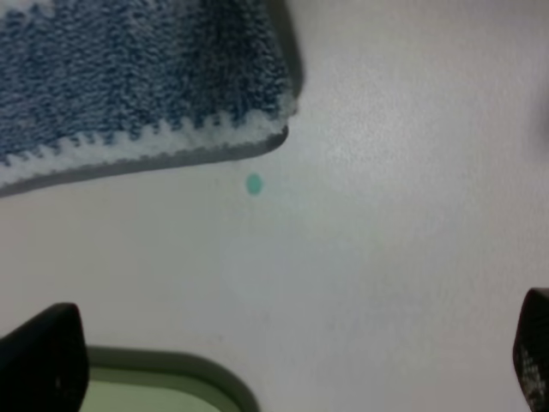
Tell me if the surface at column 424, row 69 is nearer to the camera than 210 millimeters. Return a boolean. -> true
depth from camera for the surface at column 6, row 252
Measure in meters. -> 0.229 meters
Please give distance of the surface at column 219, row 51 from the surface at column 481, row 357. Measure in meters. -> 0.150 meters
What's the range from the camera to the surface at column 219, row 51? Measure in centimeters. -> 13.7 centimeters
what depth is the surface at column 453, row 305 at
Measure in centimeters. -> 19.0 centimeters
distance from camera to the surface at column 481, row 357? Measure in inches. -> 8.0 inches
